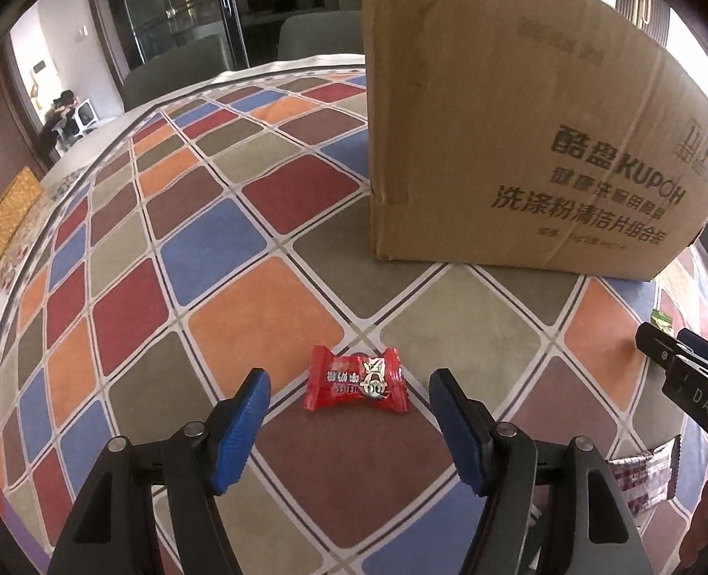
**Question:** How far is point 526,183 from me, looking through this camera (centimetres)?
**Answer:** 9.7 centimeters

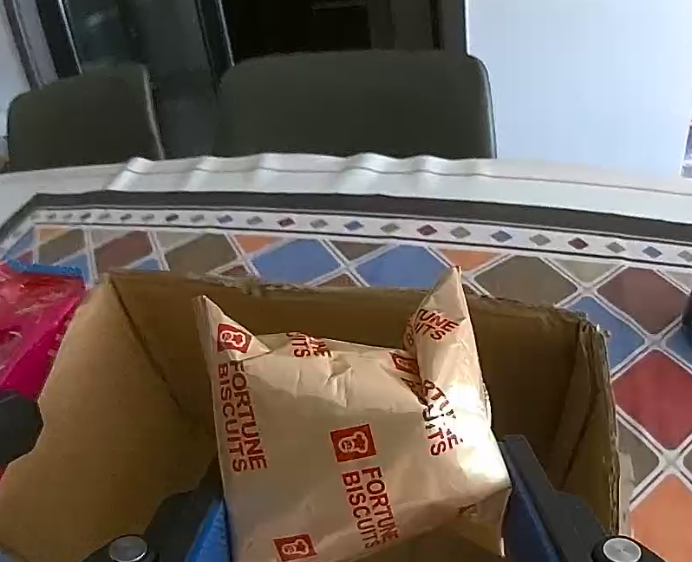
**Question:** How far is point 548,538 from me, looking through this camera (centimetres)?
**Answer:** 7.6 centimeters

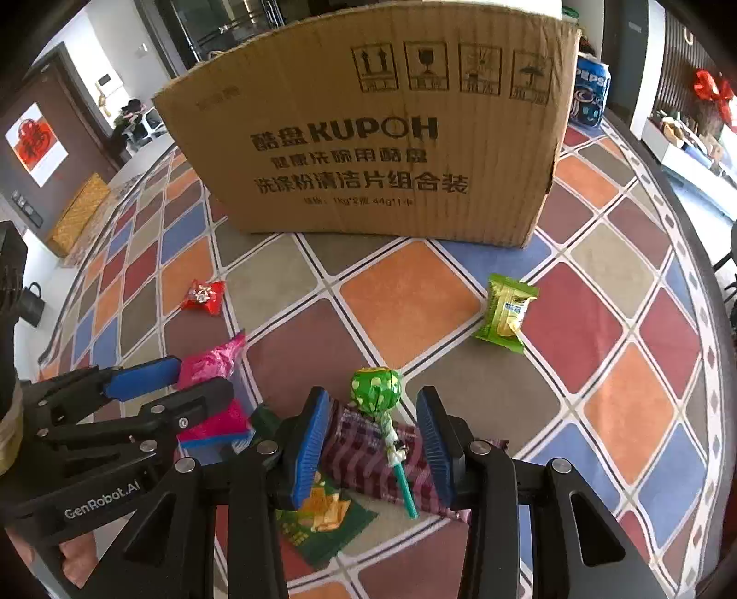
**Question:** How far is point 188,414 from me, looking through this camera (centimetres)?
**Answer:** 9.9 centimeters

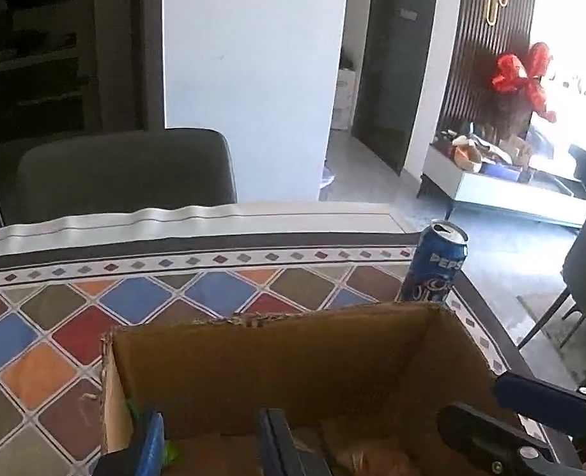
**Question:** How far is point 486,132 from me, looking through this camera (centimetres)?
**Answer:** 238.9 centimeters

